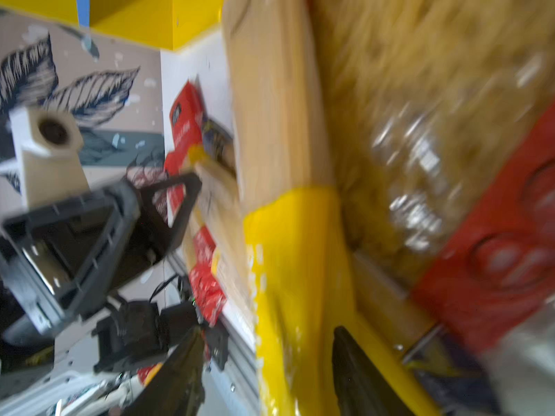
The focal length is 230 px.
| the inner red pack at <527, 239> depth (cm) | 7.3 |
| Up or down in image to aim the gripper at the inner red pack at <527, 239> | up |
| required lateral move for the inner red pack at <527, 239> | right |
